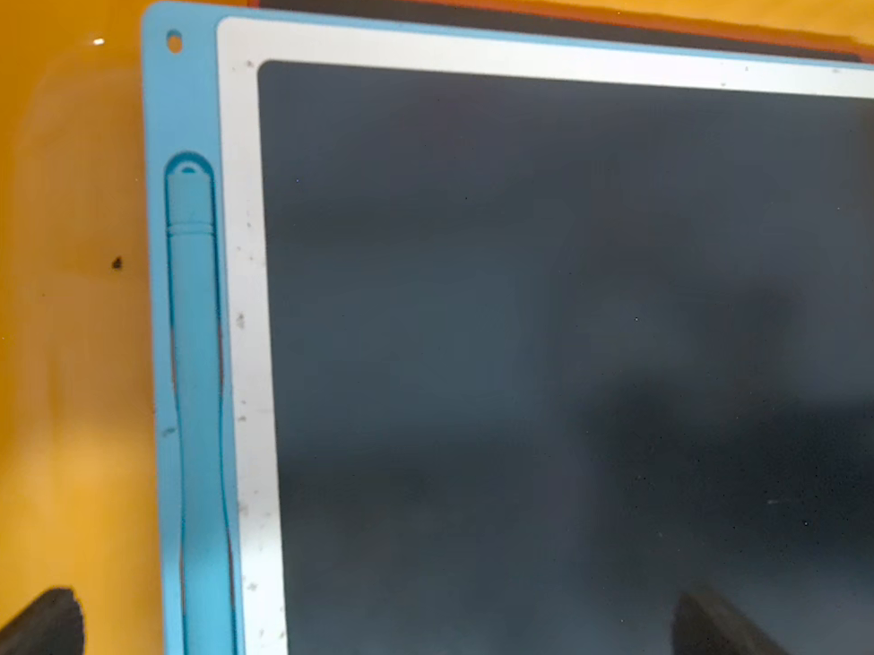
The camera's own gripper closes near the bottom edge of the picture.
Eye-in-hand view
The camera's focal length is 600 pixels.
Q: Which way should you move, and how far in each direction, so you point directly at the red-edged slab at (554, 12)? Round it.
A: 5 cm to the right, 7 cm up
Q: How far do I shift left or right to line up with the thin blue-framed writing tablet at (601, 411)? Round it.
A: 6 cm to the right
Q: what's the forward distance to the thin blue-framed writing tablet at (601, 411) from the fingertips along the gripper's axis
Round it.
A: 6 cm
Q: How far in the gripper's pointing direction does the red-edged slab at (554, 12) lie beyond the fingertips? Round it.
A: 13 cm
